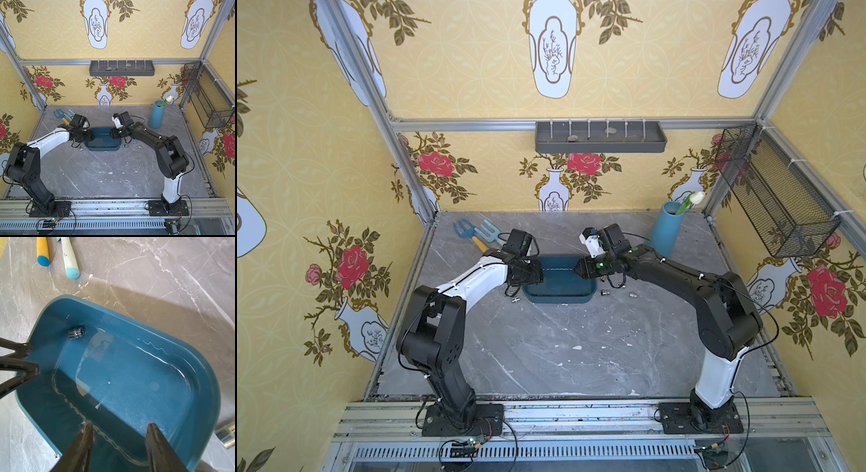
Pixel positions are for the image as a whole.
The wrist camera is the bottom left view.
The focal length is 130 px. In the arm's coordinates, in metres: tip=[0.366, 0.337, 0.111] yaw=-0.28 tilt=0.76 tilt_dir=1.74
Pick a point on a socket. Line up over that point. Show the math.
Socket: at (76, 332)
Going straight down, the gripper lands at: (143, 408)
Offset right in the image ≈ -0.107 m
Offset up in the image ≈ 0.112 m
Image right, in the arm's axes = (cos(yaw), sin(yaw)) = (cos(-0.28), sin(-0.28)) = (0.961, -0.276)
Image up, in the arm's axes = (-sin(yaw), cos(yaw)) = (0.276, 0.961)
Move = offset right × image right + offset up × image up = -0.107 × (0.961, -0.276) + 0.112 × (0.276, 0.961) = (-0.072, 0.137) m
Goal = tip + move = (0.366, 0.337) + (-0.072, 0.137) = (0.294, 0.474) m
Length of the move = √((-0.072)² + 0.137²) = 0.155 m
Lined up before the move (within 0.02 m)? 0.155 ≥ 0.02, so no
